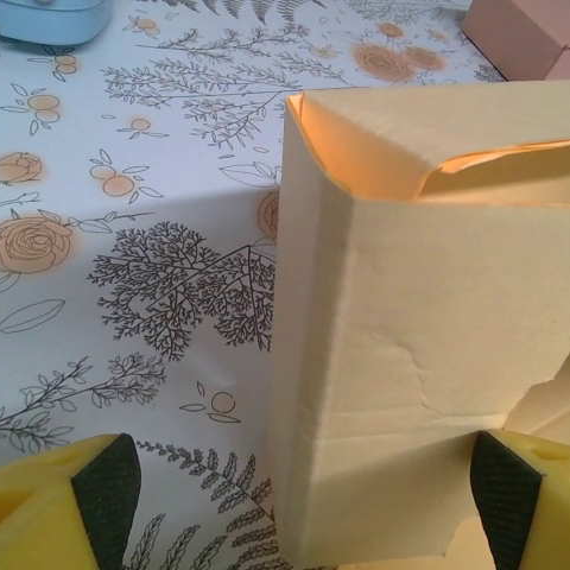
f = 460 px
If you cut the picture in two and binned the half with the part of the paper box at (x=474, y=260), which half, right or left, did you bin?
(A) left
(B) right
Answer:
B
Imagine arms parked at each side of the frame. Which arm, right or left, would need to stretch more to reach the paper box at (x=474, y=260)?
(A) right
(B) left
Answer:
B
